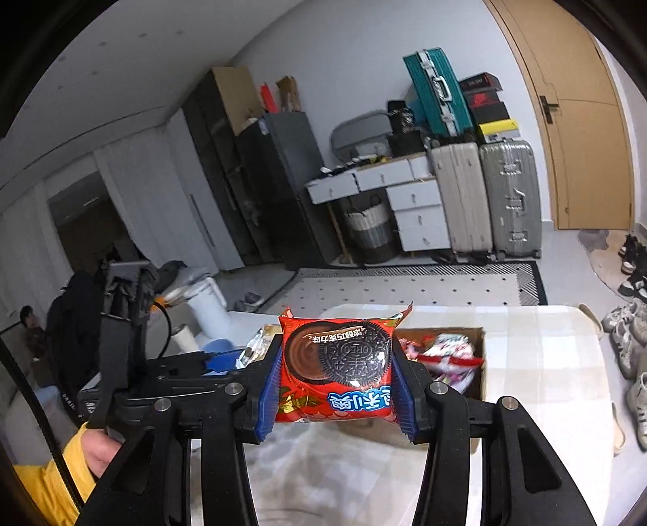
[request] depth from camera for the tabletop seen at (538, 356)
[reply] 12.7 inches
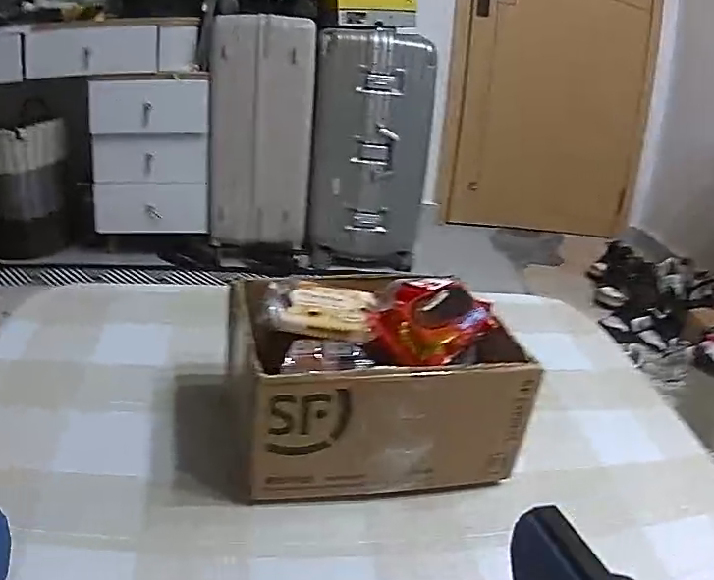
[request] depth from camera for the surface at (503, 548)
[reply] 17.2 inches
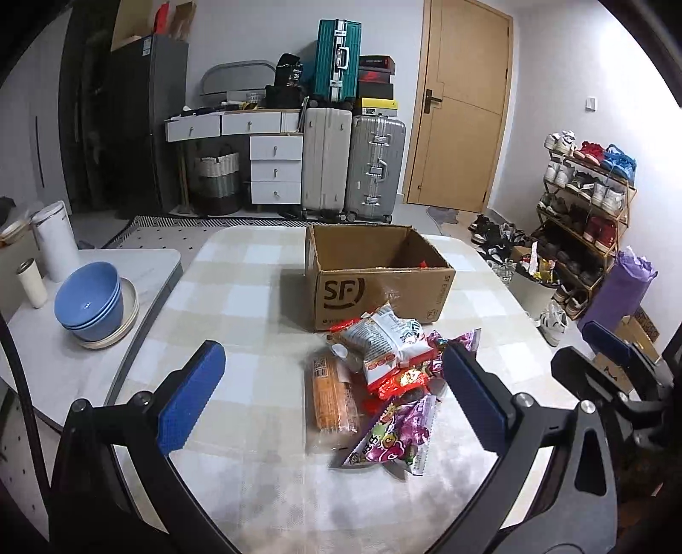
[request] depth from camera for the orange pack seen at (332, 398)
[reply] 11.5 inches
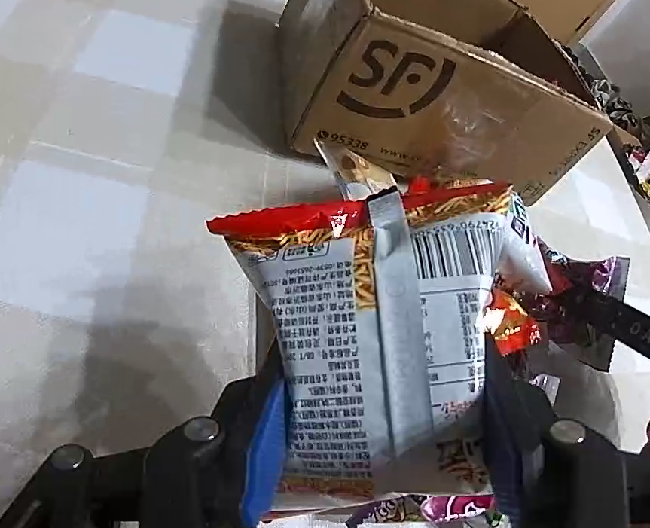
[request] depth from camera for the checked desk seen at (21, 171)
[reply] 8.5 inches
